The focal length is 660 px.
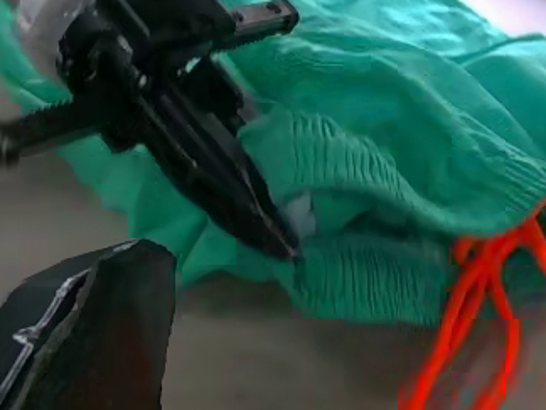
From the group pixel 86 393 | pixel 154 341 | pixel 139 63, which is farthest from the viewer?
pixel 139 63

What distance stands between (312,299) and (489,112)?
10.3 centimetres

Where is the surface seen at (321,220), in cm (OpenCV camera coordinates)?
(1.7, 0.5, 22.5)

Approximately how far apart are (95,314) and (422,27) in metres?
0.33

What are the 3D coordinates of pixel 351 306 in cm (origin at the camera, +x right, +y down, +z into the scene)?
(2.7, 3.4, 22.1)

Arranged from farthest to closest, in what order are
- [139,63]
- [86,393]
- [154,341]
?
[139,63]
[154,341]
[86,393]

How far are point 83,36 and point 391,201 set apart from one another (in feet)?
0.38

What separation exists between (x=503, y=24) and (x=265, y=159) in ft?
0.96

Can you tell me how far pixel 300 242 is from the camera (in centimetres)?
22.4

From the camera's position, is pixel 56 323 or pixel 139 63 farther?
pixel 139 63

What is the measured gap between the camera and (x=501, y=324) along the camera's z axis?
0.798 feet

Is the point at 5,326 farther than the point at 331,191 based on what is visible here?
No

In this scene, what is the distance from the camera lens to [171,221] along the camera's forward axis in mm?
262

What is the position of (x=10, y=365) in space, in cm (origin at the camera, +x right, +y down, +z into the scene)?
(-2.5, 1.5, 6.7)

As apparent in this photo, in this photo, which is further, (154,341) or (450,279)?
(450,279)

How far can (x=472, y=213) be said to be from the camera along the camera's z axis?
0.711 feet

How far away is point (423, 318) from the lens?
0.727ft

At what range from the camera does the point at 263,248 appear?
0.22m

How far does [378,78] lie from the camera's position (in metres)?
0.24

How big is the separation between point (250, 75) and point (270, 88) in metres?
0.01

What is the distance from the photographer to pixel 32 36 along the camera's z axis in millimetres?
244

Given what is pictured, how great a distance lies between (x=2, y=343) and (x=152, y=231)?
0.20m

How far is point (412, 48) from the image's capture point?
0.869ft
